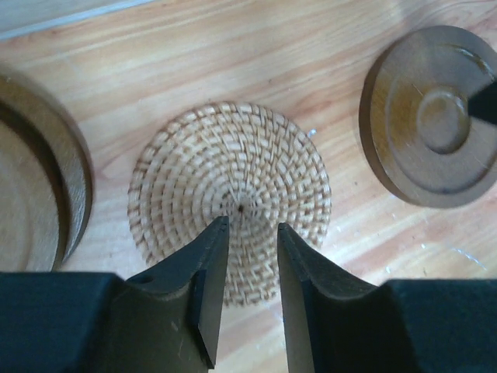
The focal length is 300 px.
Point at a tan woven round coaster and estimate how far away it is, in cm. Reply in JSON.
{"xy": [237, 161], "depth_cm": 16.1}
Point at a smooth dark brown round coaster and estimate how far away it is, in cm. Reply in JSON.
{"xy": [432, 155], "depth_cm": 18.3}
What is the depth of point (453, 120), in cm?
19.0
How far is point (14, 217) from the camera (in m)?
0.120
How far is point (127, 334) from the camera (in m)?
0.043
